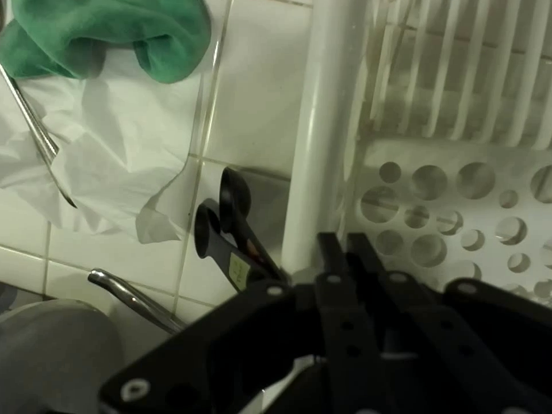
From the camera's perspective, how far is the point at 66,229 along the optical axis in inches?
13.09

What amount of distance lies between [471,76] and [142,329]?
0.996 feet

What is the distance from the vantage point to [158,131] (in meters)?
0.299

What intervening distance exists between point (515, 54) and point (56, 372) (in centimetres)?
35.1

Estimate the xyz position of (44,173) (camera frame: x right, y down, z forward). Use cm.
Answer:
(-17.5, -2.5, 31.6)

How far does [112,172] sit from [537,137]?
0.913 feet

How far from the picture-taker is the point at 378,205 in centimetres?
28.0

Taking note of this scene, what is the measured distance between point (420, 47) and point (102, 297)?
0.299 meters

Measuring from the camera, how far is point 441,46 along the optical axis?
0.840ft

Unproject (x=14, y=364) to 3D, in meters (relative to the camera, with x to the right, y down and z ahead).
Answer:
(-0.155, 0.094, 0.248)

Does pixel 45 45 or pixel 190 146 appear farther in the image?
pixel 190 146

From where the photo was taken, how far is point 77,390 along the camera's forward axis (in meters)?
0.296

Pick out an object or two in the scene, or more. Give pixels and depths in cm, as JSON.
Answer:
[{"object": "rack", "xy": [330, 115], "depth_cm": 17.0}]

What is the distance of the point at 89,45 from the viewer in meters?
0.263

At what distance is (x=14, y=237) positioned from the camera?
1.124 feet

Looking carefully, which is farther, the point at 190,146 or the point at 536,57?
the point at 190,146

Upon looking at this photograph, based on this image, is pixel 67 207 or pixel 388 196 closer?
pixel 388 196

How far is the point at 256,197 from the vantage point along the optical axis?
0.302 m
